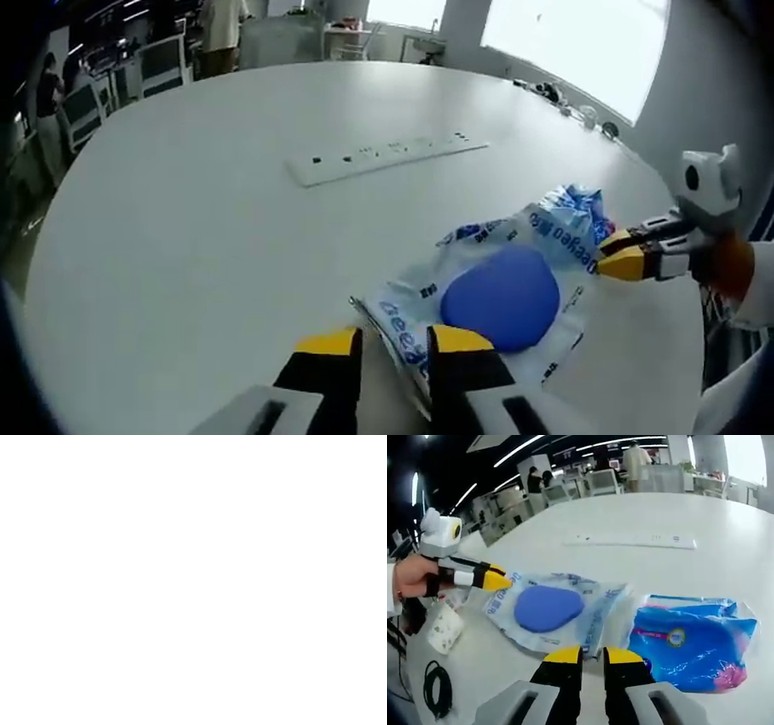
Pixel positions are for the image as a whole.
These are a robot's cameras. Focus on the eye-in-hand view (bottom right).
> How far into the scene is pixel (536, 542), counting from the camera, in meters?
0.430 meters.
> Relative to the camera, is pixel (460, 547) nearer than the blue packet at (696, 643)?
No.
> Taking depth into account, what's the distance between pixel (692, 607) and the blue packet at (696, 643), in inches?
Just about 1.7 inches.
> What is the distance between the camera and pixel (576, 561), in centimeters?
The depth is 28.6 centimeters.
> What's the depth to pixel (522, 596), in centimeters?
The camera is 22.6 centimeters from pixel (522, 596).
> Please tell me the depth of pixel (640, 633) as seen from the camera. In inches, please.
Approximately 4.9 inches.
